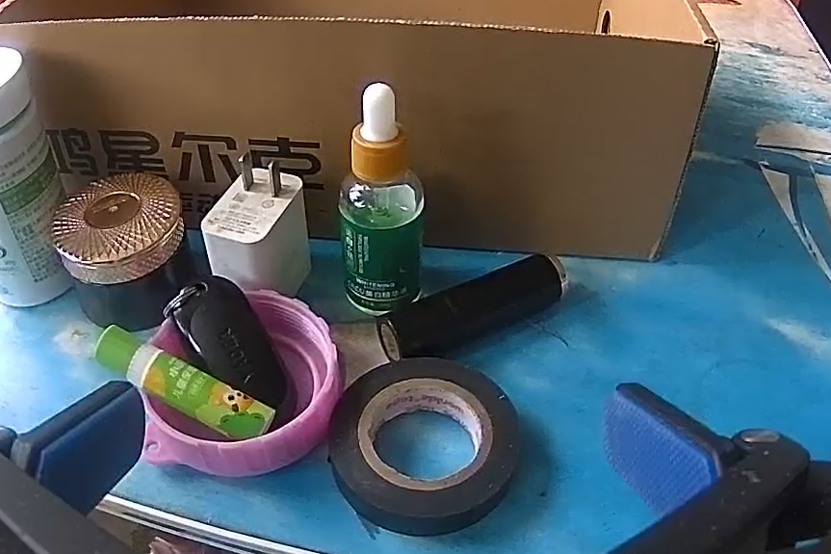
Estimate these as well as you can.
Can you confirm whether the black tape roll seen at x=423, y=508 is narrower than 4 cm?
No.
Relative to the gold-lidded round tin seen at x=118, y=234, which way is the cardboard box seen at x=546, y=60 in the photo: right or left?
Right.
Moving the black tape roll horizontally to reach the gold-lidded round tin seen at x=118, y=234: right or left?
Left.
